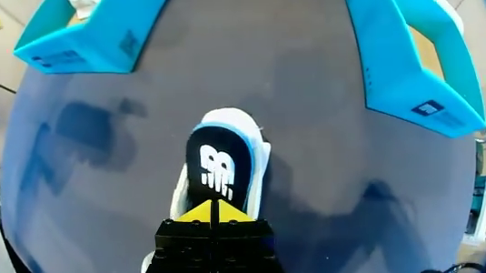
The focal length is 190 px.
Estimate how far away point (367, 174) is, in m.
0.221
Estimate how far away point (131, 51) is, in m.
0.289
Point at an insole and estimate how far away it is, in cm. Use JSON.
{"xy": [219, 156], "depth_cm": 15.3}
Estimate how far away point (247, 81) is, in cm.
27.7
